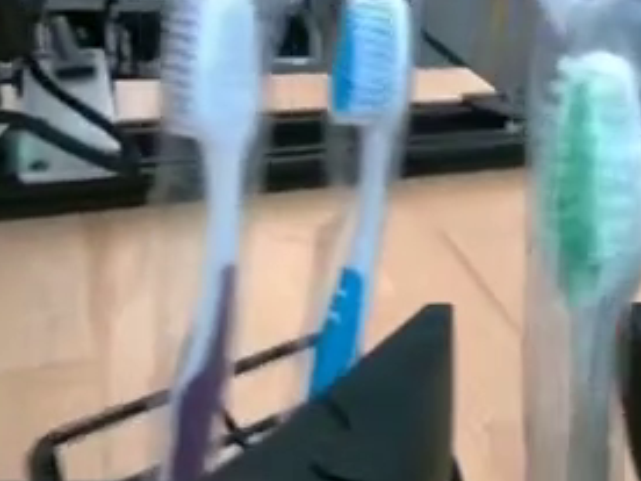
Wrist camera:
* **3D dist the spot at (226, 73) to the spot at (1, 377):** 23 centimetres.
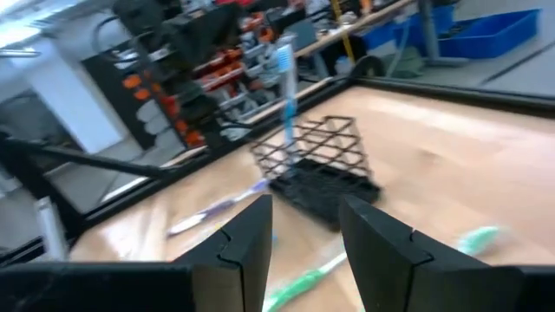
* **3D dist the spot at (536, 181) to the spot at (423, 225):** 11 centimetres.
